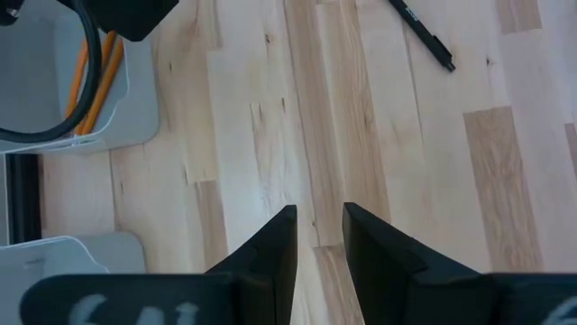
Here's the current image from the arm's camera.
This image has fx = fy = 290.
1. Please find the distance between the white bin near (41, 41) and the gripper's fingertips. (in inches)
16.4
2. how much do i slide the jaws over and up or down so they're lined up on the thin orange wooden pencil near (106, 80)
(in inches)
left: 9.0 and up: 1.3
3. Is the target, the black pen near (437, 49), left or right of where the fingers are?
right
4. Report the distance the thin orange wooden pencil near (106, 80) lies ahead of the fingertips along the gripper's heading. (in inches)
10.2
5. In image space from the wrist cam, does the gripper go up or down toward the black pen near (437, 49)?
up
